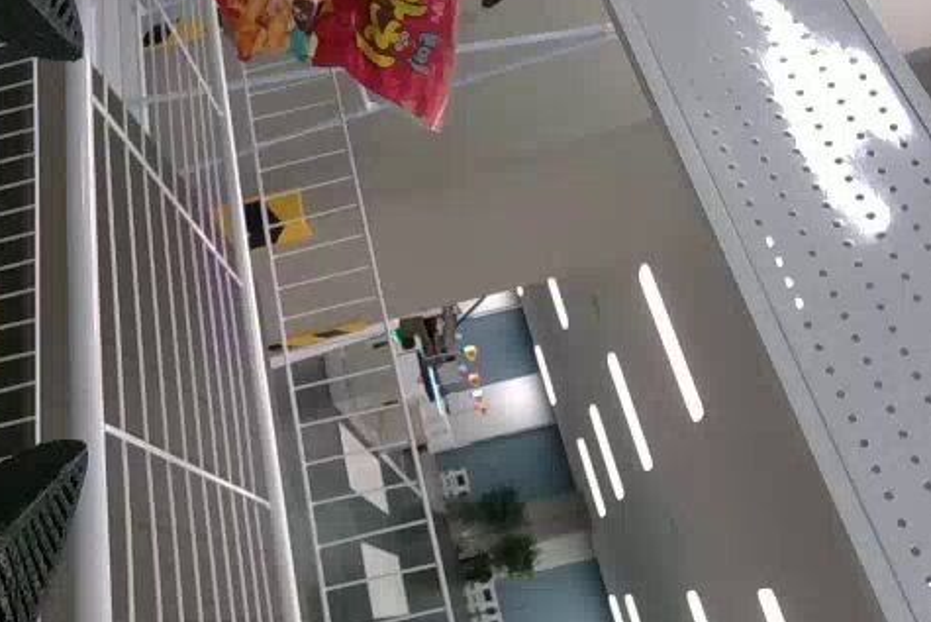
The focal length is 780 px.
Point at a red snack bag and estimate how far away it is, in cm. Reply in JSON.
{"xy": [387, 24], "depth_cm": 56.1}
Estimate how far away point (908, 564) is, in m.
0.450
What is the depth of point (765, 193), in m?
0.561
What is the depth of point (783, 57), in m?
0.609
